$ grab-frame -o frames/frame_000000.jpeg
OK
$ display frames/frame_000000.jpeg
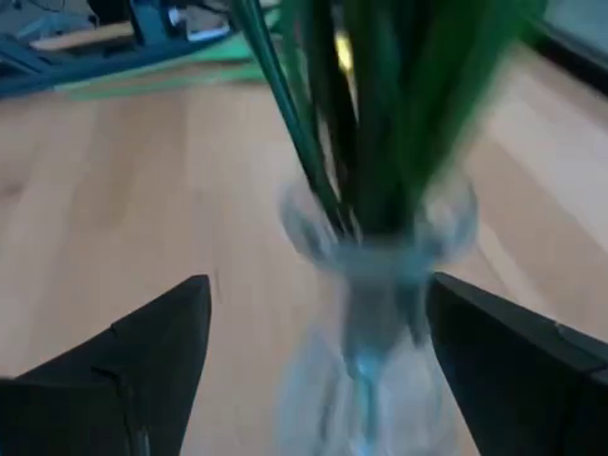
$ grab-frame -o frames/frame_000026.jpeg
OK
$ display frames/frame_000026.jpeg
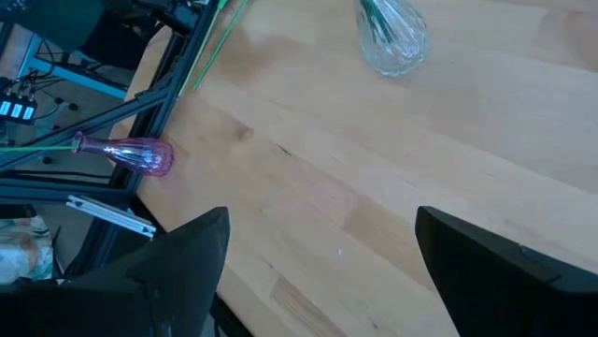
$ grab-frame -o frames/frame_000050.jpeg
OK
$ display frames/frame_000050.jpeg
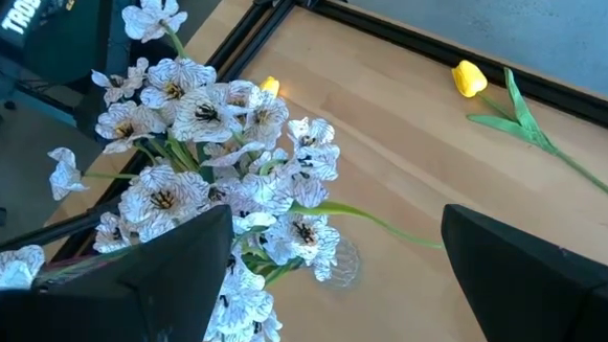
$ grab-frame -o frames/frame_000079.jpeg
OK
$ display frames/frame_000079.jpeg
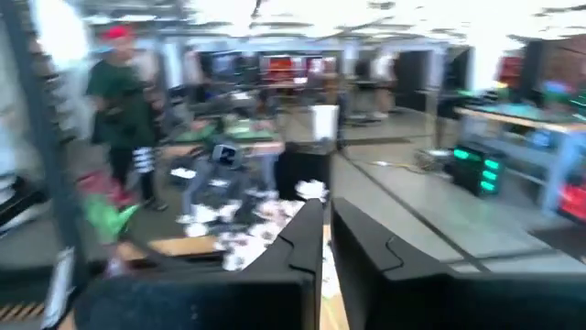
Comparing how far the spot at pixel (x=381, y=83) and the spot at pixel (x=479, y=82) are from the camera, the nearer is the spot at pixel (x=479, y=82).
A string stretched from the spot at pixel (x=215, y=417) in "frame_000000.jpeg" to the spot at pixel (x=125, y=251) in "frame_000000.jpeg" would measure 14 cm.
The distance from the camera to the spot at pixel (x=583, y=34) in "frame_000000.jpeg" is 41 cm.
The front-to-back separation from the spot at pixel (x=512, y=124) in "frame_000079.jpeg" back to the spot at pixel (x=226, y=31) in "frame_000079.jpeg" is 119 cm.
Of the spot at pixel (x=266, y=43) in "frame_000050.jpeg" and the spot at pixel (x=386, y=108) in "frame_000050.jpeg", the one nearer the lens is the spot at pixel (x=386, y=108) in "frame_000050.jpeg".
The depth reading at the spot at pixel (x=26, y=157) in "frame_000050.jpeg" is 249 cm.
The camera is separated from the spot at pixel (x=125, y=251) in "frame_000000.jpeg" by 28 cm.
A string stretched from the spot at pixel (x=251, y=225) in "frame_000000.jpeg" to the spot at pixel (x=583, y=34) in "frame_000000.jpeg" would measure 37 cm.
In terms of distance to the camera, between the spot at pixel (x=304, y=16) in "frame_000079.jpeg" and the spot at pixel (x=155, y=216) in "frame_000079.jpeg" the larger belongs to the spot at pixel (x=304, y=16) in "frame_000079.jpeg".
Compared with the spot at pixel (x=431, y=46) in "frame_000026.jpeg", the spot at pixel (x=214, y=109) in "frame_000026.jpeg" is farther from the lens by 19 cm.
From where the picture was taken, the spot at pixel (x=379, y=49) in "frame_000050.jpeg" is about 53 cm away.
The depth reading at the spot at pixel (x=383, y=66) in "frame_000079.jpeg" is 485 cm.
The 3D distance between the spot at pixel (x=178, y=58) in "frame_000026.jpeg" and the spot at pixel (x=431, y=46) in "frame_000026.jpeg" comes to 44 cm.
